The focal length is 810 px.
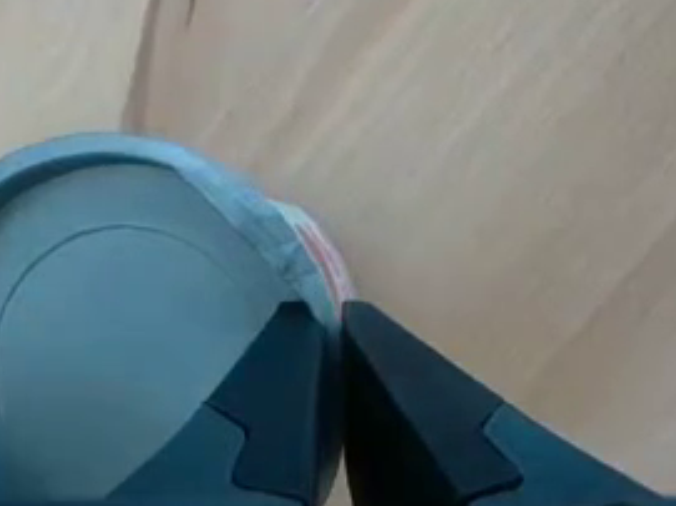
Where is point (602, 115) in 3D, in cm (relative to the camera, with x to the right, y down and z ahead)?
(5.6, -3.0, 17.9)

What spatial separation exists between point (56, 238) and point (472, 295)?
0.096 metres

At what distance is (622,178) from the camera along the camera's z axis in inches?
7.00

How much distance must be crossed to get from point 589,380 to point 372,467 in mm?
100

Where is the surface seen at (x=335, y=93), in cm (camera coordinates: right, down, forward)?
(-0.1, -3.6, 18.3)

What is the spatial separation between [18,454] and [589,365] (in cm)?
11.5

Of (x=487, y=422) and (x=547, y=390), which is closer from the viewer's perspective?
(x=487, y=422)

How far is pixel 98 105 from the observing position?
0.234m

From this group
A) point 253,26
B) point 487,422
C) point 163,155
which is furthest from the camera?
point 253,26

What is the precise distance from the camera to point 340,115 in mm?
183

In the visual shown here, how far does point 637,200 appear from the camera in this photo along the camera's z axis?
0.582 feet

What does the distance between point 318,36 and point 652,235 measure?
0.276 ft

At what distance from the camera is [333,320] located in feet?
0.335

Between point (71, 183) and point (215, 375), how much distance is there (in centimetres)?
3.4

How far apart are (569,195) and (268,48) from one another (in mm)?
99

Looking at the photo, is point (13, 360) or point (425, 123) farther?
point (425, 123)

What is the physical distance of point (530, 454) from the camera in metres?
0.068

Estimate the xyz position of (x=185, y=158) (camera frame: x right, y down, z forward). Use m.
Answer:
(-0.021, -0.013, 0.107)

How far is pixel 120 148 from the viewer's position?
0.351ft

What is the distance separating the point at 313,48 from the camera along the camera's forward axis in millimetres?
184

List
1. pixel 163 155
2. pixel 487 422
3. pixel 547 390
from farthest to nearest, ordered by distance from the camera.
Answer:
pixel 547 390 > pixel 163 155 > pixel 487 422

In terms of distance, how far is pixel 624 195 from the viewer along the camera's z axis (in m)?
0.178

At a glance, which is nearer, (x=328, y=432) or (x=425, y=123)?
(x=328, y=432)
